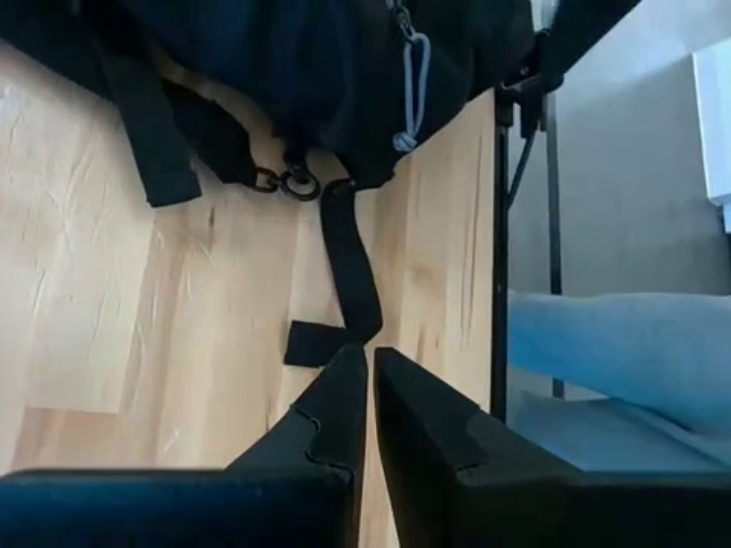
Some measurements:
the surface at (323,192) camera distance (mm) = 318
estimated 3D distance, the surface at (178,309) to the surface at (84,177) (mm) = 81
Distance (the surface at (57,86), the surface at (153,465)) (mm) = 193
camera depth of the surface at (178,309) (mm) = 252
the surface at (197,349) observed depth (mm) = 256
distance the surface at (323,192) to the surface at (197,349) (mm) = 128
